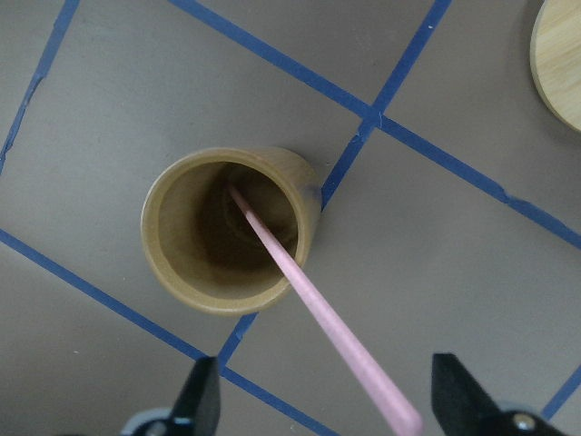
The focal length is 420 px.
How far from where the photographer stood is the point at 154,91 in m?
0.319

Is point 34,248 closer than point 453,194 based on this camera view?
No

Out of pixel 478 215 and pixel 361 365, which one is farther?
pixel 478 215

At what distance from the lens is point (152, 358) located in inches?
14.14

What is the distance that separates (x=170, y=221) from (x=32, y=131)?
19.6 centimetres

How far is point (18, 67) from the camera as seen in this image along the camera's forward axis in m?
0.329

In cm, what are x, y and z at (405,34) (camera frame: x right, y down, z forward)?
(7.6, -12.6, 29.1)

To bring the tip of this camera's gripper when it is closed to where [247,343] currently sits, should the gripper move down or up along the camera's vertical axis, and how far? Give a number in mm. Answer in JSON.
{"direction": "down", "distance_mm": 46}

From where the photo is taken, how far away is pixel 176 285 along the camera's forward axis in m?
0.208

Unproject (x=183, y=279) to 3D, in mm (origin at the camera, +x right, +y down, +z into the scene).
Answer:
(-57, 33, 213)

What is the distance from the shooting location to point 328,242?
323 mm

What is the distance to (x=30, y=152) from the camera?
340mm

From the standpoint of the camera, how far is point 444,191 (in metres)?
0.307

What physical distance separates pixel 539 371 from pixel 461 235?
0.124m

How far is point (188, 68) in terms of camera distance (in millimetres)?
313

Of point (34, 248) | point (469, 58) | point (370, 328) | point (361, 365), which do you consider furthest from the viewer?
point (34, 248)

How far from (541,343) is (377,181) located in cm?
17.6

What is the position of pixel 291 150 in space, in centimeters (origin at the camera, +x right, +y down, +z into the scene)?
(-0.3, -4.9, 31.5)

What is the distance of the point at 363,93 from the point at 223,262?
0.509 feet

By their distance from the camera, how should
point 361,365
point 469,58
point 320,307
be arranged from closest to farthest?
point 361,365, point 320,307, point 469,58

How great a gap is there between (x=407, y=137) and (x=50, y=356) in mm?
356

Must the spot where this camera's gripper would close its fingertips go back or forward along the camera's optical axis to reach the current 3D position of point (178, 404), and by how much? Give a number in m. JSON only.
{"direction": "back", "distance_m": 0.043}

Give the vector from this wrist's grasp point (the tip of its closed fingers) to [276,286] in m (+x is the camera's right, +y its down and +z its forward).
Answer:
(-0.020, -0.025, 0.045)

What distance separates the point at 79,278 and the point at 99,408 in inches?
4.78

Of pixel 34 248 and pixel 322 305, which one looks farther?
pixel 34 248

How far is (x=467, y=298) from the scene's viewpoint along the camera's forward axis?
0.318 meters

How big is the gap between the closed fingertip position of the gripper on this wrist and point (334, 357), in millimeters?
189
